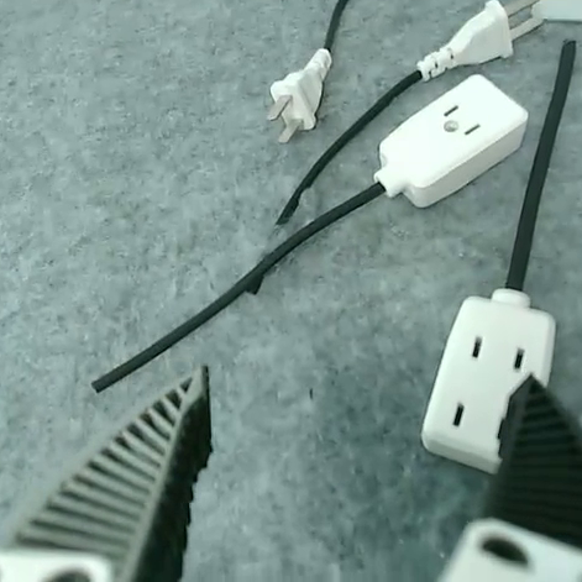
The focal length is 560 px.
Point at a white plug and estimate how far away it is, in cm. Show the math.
Position in the image: (499, 341)
Opposite edges: (463, 462), (520, 292)
Span in pixels = sqrt((520 - 463)^2 + (462 - 292)^2) = 179 px
True span ≈ 5.8 cm
Depth = focal length * true span / span in pixels = 560 * 5.8 / 179 = 18.1 cm
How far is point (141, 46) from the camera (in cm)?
31.3
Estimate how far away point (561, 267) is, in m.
0.20
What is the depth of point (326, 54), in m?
0.26
